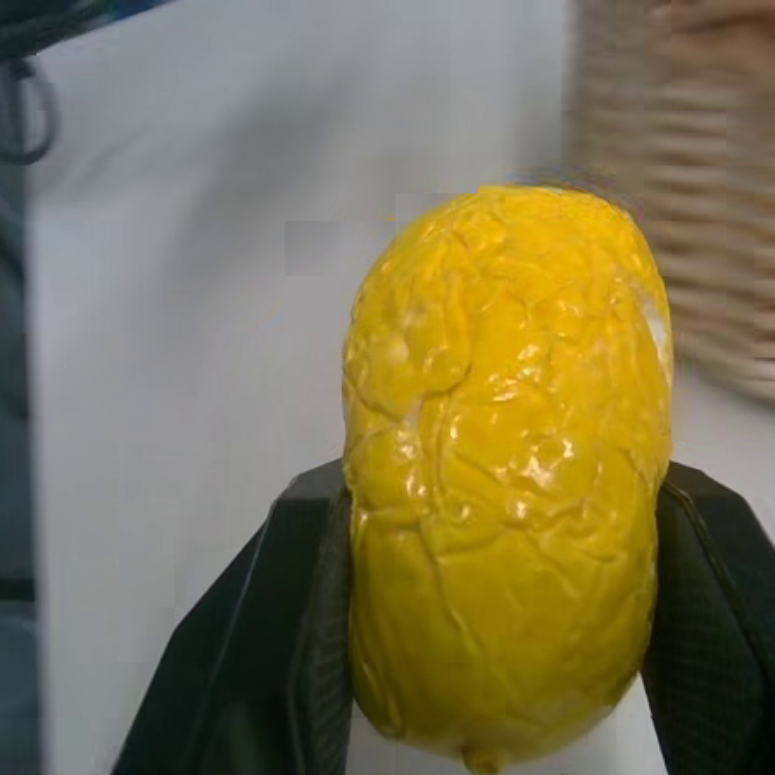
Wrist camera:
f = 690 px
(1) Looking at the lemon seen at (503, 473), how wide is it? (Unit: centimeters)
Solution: 3.5 cm
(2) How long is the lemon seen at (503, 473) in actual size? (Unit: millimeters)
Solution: 66 mm
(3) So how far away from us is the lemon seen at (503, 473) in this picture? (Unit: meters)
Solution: 0.065 m
